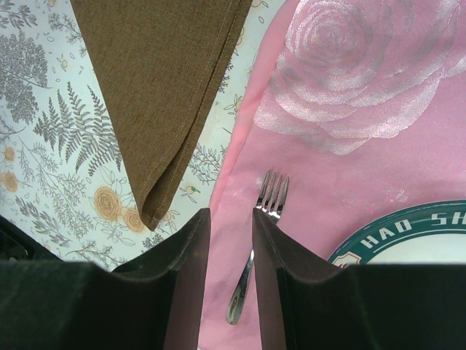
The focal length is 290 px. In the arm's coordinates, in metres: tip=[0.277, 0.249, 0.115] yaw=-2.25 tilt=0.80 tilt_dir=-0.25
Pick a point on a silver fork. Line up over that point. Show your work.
Silver fork: at (269, 197)
Spot straight below the gripper: (276, 184)
Offset right in the image ≈ -0.006 m
Offset up in the image ≈ -0.011 m
Image right, in the arm's axes = (cos(yaw), sin(yaw)) = (cos(-2.25), sin(-2.25)) = (-0.628, -0.778)
Image up, in the arm's axes = (-sin(yaw), cos(yaw)) = (0.778, -0.628)
Move = offset right * image right + offset up * image up = -0.006 * (-0.628, -0.778) + (-0.011) * (0.778, -0.628) = (-0.005, 0.012) m
Target = tip + move = (0.277, 0.249) + (-0.005, 0.012) = (0.272, 0.261) m
Length of the move = sqrt((-0.005)^2 + 0.012^2) = 0.013 m
Lined up to begin with (within 0.02 m)? 0.013 < 0.02, so yes
